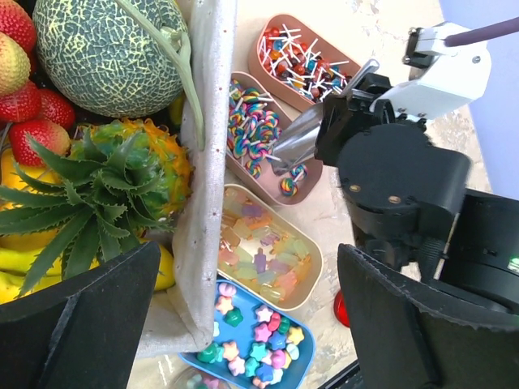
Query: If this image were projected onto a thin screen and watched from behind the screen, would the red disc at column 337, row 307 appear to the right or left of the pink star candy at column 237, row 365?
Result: left
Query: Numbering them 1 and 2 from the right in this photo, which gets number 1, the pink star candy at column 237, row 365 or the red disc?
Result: the red disc
